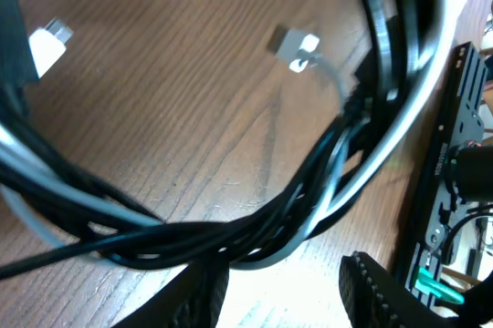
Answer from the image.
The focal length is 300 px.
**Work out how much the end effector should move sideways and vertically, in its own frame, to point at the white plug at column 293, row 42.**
0.3 in right, then 2.2 in up.

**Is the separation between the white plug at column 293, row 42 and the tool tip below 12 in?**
Yes.

